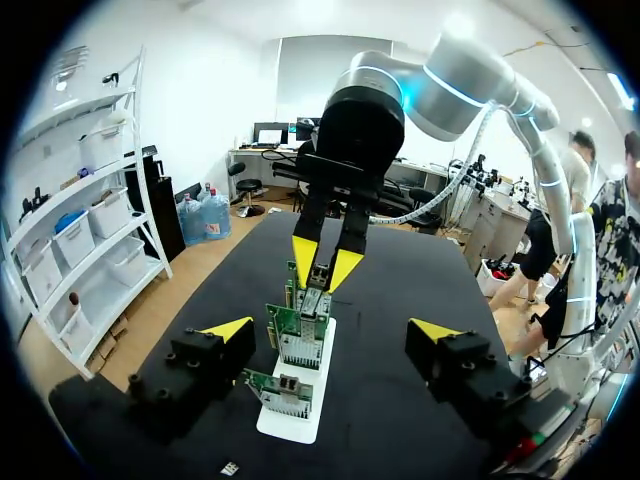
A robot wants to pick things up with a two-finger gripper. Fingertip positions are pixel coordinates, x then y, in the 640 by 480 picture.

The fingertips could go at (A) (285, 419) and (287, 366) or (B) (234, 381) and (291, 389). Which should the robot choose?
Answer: A

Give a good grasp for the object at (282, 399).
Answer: [[271, 416], [293, 362]]

